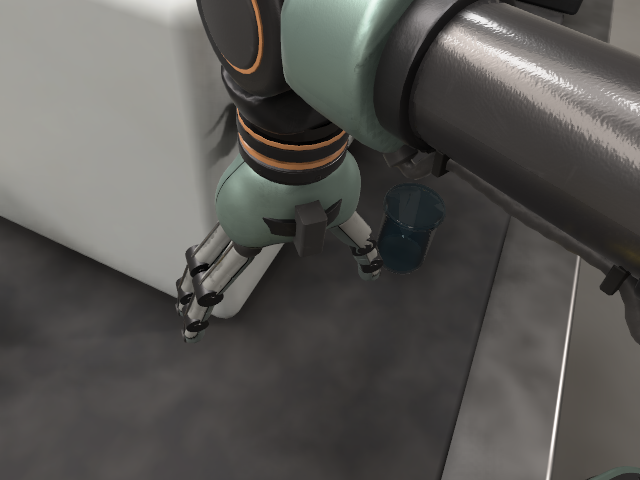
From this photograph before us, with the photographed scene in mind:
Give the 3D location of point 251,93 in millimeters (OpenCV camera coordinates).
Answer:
(-29, -63, 215)

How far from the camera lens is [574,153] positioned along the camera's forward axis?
120 mm

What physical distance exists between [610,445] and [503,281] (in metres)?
1.09

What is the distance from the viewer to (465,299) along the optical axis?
565mm

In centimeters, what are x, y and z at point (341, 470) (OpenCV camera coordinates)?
(1.9, 20.3, 44.2)

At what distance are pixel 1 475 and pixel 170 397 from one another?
5.68 inches

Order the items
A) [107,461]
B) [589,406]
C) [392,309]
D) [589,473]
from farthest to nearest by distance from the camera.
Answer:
[589,406]
[589,473]
[392,309]
[107,461]

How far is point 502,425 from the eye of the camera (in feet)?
1.62

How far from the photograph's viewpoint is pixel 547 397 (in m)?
0.52

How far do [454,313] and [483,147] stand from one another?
17.31 inches

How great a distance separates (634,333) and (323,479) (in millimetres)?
355

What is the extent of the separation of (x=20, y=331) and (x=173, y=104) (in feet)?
1.08

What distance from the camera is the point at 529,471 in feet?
1.53

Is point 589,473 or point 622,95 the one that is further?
point 589,473

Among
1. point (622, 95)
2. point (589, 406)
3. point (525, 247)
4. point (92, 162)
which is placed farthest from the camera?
point (589, 406)

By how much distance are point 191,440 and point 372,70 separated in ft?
1.30

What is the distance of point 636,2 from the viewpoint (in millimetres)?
3157

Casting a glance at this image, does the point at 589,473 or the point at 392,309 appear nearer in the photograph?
the point at 392,309

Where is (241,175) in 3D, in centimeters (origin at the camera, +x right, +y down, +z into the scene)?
(-4.3, -3.5, 27.3)

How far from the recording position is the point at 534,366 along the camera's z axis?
1.759ft

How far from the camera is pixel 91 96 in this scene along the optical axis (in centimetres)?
34.4

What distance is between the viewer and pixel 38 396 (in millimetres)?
462

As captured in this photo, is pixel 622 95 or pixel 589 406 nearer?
pixel 622 95
